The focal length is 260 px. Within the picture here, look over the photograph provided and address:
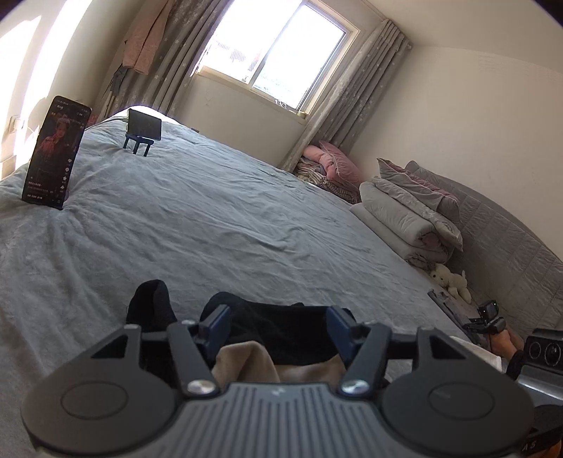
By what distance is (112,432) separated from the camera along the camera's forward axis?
1.50 inches

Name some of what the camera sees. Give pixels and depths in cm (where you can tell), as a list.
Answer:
- phone (53, 155)
- garment (282, 335)
- white soft toy (452, 280): 123.5 cm
- blue stand (139, 140): 63.0 cm

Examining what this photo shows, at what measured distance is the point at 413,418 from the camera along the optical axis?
45 millimetres

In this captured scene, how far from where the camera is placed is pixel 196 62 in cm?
182.3

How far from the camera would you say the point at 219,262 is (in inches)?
16.35

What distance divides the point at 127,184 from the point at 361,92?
111.23 inches

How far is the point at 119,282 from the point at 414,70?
10.974 ft

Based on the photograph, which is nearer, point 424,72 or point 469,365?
point 469,365

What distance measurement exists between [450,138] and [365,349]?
8.087 ft

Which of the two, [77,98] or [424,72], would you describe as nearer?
[77,98]

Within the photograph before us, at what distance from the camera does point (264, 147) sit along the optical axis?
2.609m

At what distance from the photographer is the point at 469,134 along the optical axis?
1624 millimetres

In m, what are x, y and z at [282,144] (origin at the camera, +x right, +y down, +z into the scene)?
(0.050, -1.093, 2.649)

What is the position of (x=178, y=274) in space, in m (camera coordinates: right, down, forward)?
(-0.134, 0.036, 0.338)

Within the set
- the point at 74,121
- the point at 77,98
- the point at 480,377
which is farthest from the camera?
the point at 77,98

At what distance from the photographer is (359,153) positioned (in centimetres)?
276.8

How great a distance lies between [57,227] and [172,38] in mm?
2340

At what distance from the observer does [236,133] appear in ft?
8.029
